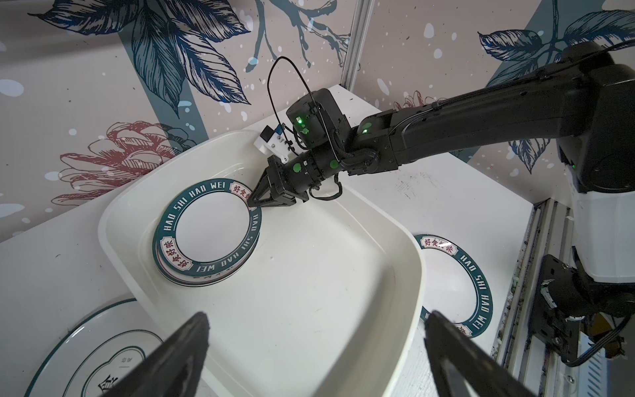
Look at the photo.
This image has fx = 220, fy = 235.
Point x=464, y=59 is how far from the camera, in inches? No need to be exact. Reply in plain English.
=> The distance from the camera to point x=464, y=59 is 23 in.
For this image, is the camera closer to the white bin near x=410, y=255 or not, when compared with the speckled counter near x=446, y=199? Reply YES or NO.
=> YES.
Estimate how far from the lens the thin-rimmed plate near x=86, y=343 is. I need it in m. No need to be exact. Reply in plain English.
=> The estimated depth of the thin-rimmed plate near x=86, y=343 from the camera is 0.31 m.
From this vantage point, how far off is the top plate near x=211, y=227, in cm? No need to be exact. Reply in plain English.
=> The top plate near x=211, y=227 has a depth from the camera of 43 cm.
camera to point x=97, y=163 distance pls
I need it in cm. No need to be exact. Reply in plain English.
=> Looking through the camera, point x=97, y=163 is about 43 cm away.
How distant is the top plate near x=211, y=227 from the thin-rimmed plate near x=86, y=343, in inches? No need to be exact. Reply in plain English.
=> Going straight from the thin-rimmed plate near x=86, y=343 to the top plate near x=211, y=227 covers 8 in.
